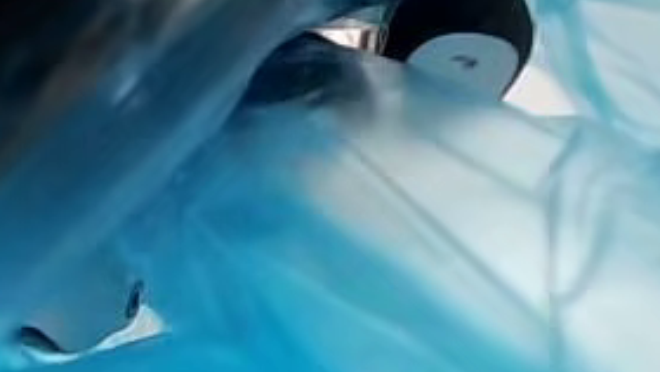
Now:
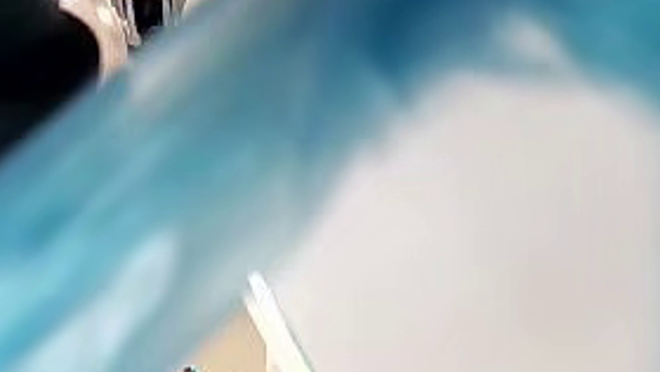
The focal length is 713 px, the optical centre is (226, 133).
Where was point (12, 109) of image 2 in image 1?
on the gripper
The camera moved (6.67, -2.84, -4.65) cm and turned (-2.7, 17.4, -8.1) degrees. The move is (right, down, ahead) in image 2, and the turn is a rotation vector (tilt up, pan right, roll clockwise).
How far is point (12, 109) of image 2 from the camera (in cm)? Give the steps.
Match in image 1: it moves with the camera, so can't triangulate
Depth by eye ~ 6.2 cm
